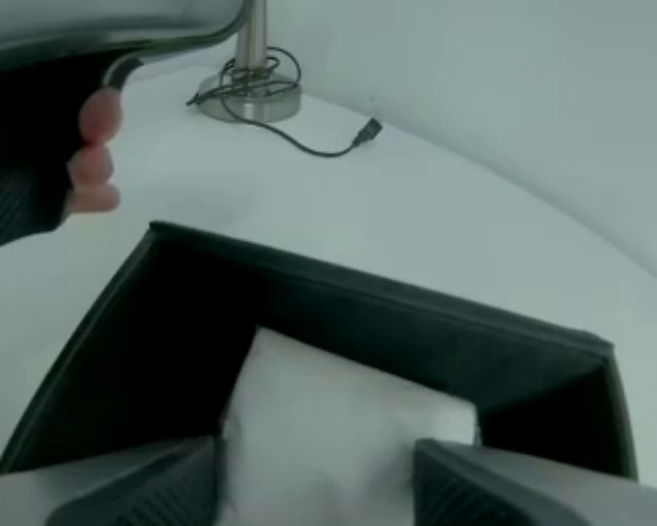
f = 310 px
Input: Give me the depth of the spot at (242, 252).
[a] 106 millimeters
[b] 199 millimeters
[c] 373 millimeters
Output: [a] 106 millimeters
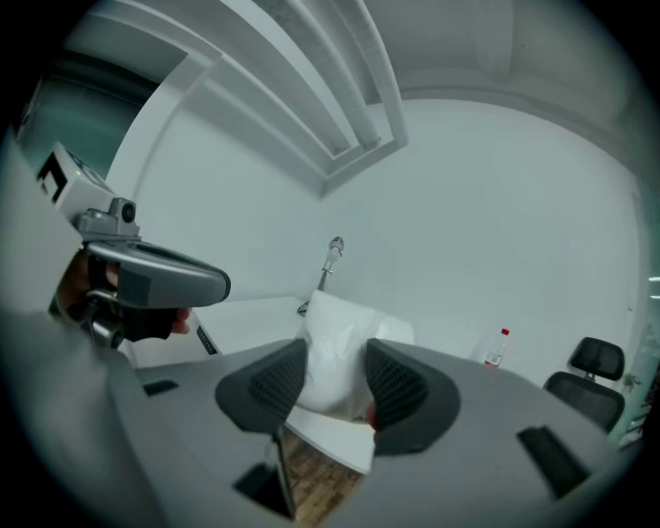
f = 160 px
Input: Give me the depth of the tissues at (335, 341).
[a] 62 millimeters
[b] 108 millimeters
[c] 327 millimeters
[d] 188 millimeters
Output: [b] 108 millimeters
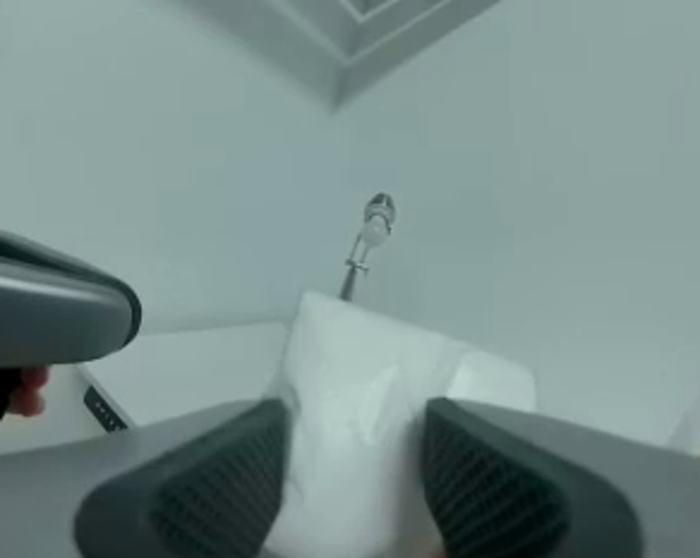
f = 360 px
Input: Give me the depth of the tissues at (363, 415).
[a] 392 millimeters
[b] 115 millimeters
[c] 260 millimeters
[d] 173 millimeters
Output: [b] 115 millimeters
